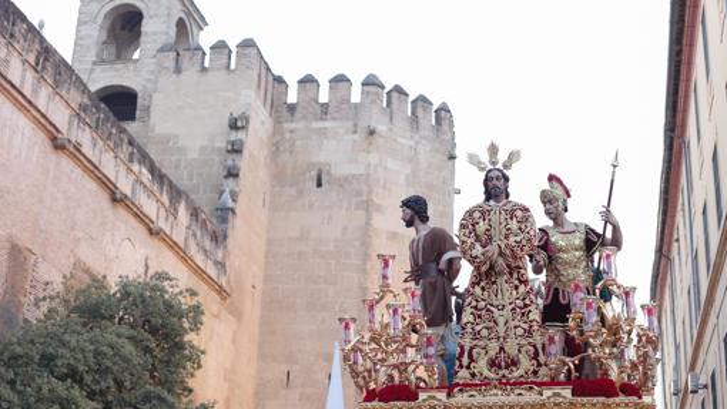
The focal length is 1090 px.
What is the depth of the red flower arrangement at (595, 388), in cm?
746.5
